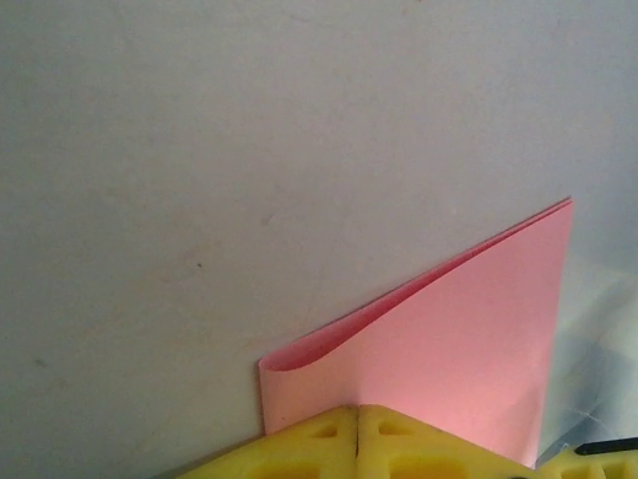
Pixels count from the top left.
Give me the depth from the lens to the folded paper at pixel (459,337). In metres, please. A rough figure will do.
Roughly 0.11 m from the viewpoint.
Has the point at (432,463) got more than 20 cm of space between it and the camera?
No
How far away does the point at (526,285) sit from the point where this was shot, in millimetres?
I'd say 121 mm.
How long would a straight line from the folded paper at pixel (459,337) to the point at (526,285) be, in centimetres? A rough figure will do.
About 3 cm apart.
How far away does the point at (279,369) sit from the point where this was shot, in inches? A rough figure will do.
Its depth is about 3 in.
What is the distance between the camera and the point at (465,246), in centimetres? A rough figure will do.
The point at (465,246) sits about 10 cm away.
